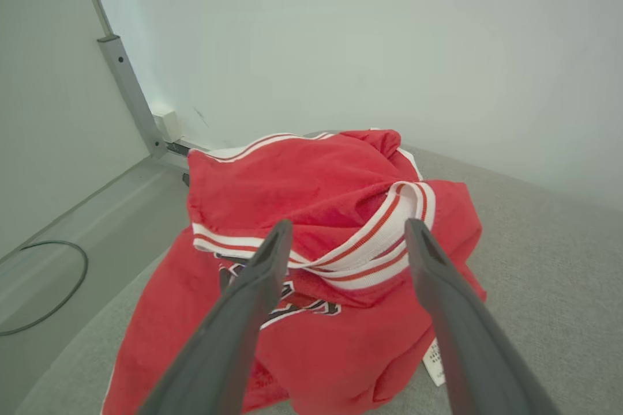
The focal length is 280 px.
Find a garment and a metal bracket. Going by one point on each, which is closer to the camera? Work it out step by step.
Garment: at (347, 335), depth ≈ 14.8 cm
Metal bracket: at (111, 45), depth ≈ 59.8 cm
Depths: 14.8 < 59.8
Closer to the camera: garment
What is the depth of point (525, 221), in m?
0.281
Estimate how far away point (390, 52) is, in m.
0.478
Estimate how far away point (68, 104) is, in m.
0.580
